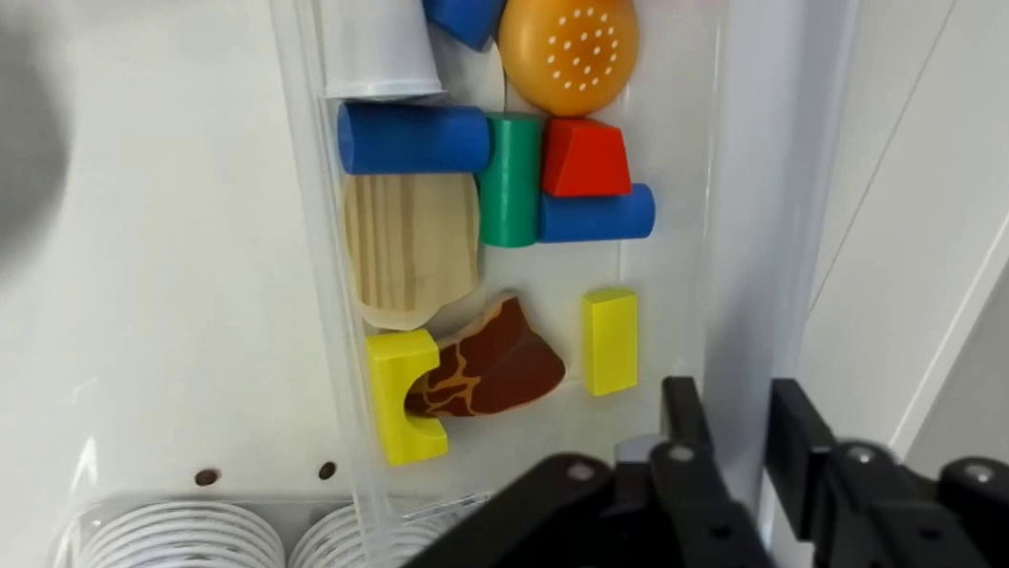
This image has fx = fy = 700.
Q: From the white cup @ (393, 30), how far is the green cylinder @ (508, 182)? No need to be exact. Answer in a sentence.
A: The distance from the white cup @ (393, 30) to the green cylinder @ (508, 182) is 3 inches.
Q: Looking at the green cylinder @ (508, 182), how wide is it? No need to be exact. Tell me briefly.
A: The green cylinder @ (508, 182) has a width of 1 inch.
Q: Tell which is farther away: the white cup @ (393, 30) or the green cylinder @ (508, 182). Answer in a sentence.
A: Between the white cup @ (393, 30) and the green cylinder @ (508, 182), the one lying at greater depth is the green cylinder.
